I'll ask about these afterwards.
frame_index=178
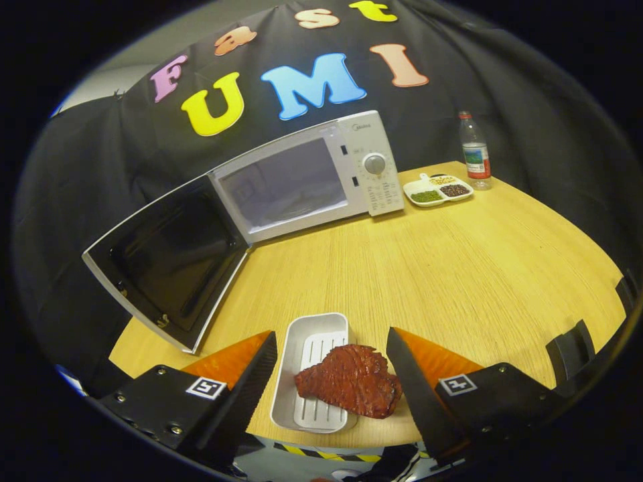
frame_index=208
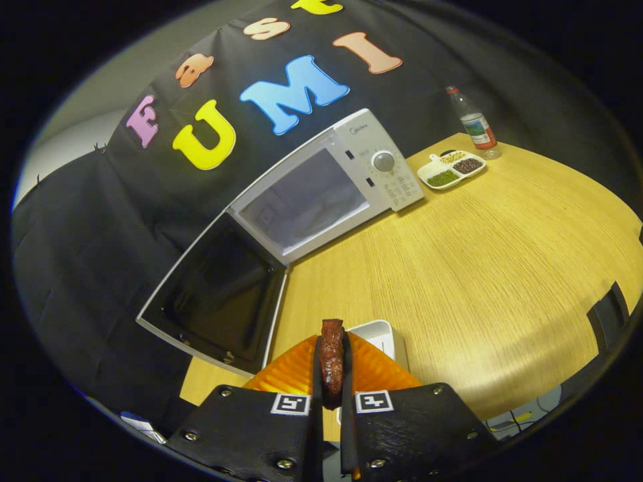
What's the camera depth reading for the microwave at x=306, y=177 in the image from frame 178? ~46.3 cm
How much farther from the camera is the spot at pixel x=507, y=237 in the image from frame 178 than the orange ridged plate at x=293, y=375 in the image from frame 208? 16.0 cm
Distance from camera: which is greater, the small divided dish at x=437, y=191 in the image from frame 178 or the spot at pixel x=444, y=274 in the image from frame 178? The small divided dish at x=437, y=191 in the image from frame 178
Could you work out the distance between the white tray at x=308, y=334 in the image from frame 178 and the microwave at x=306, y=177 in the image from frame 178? ~36.5 cm
